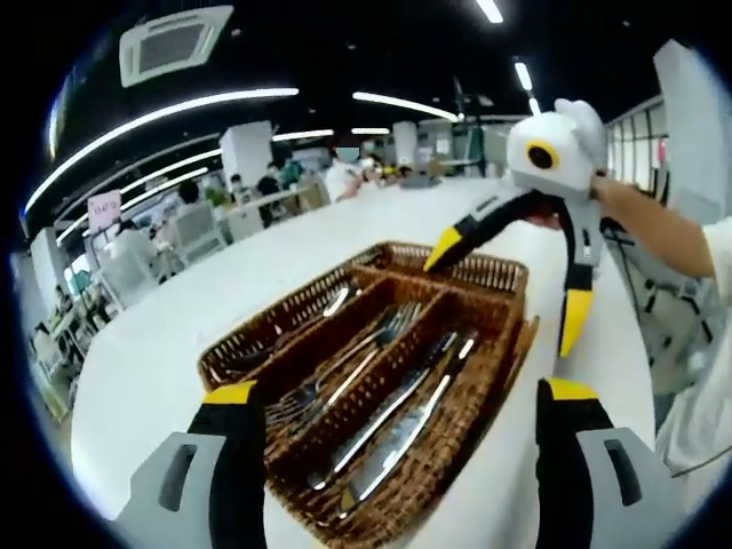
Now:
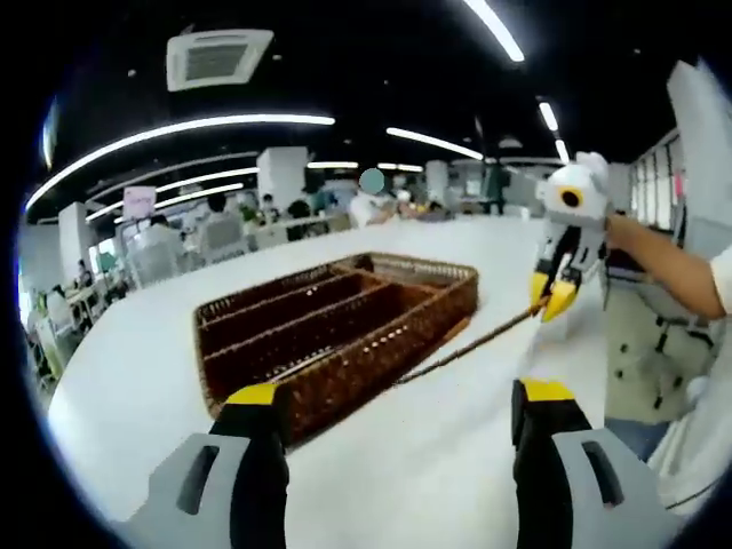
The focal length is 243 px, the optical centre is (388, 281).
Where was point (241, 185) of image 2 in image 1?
[206, 169]
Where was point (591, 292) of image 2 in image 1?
[612, 275]
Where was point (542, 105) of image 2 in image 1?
[518, 65]
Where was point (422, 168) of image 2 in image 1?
[389, 130]
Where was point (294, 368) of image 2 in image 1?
[370, 429]
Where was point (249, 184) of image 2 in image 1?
[214, 166]
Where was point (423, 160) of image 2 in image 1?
[390, 122]
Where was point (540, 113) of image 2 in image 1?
[515, 73]
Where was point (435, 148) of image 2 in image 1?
[406, 110]
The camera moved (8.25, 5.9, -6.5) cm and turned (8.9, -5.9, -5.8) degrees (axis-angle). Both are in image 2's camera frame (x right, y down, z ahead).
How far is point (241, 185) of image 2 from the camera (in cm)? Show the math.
Match in image 1: (206, 169)
Lens distortion: too large to triangulate
Depth by eye: about 398.2 cm
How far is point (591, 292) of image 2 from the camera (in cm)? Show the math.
Match in image 1: (612, 275)
Lens distortion: too large to triangulate
Depth by eye: about 32.7 cm
